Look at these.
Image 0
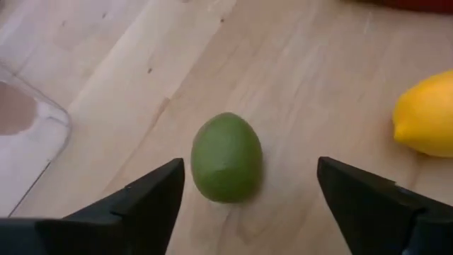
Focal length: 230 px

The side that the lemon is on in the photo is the right.
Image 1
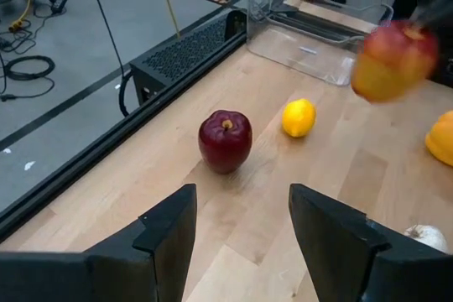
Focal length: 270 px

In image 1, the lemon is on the right.
